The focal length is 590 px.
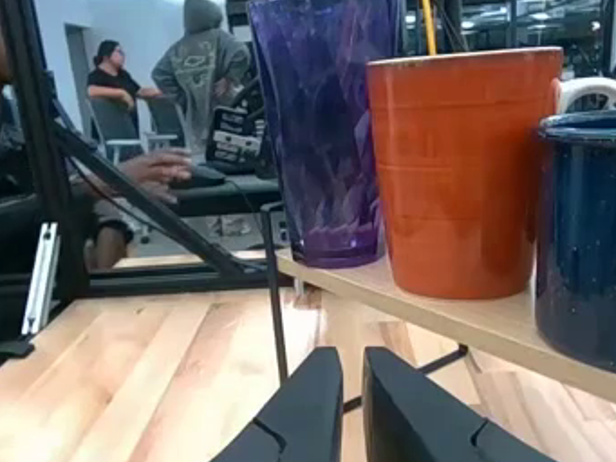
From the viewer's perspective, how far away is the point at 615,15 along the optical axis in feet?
13.694

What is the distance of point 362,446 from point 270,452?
1.256ft

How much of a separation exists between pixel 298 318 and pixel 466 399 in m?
0.242

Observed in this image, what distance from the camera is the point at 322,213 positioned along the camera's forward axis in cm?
35.5

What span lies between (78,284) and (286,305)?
294mm

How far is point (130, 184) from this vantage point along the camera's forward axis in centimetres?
76.2

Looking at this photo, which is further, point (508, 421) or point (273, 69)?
point (508, 421)

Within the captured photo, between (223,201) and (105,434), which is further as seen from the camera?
(223,201)

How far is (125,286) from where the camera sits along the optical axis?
2.587ft

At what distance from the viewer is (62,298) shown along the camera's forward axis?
0.777 metres

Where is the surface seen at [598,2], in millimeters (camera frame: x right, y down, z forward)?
(2060, -1614, 4247)

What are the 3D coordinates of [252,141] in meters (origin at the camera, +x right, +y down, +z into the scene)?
(-0.057, -0.090, 0.604)

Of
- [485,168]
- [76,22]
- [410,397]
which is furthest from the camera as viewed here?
[76,22]

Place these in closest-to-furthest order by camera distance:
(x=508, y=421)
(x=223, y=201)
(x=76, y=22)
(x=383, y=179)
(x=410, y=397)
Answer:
(x=410, y=397) → (x=383, y=179) → (x=508, y=421) → (x=223, y=201) → (x=76, y=22)

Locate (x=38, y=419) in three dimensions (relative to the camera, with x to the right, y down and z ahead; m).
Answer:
(-0.231, 0.162, 0.491)

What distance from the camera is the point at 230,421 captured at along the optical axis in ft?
1.530

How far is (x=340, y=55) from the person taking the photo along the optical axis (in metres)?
0.323

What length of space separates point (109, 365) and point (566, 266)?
48.5cm

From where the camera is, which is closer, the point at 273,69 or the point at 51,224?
the point at 273,69

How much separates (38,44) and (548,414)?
0.694m

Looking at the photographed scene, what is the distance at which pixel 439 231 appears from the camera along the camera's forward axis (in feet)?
0.944

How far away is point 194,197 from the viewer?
112.0cm

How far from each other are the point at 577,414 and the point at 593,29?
4.541 metres
